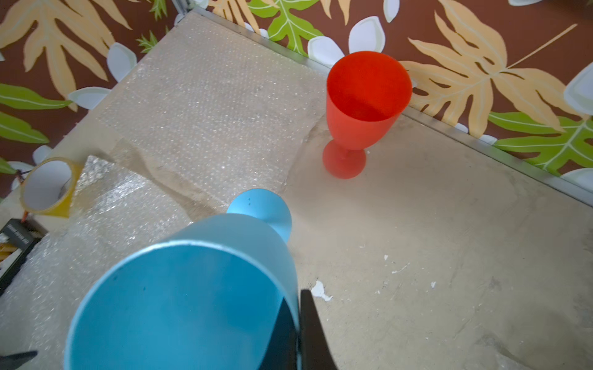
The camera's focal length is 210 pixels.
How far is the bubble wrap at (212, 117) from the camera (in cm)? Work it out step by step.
True size ≈ 30.7 cm
Opposite edges: (174, 171), (263, 46)
Apparent size = sqrt((263 - 174)^2 + (171 - 46)^2) = 153 px
Depth = focal length * true size / apparent size = 210 * 30.7 / 153 = 42.1 cm
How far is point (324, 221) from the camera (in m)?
0.336
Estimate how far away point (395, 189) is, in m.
0.345
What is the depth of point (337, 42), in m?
0.398
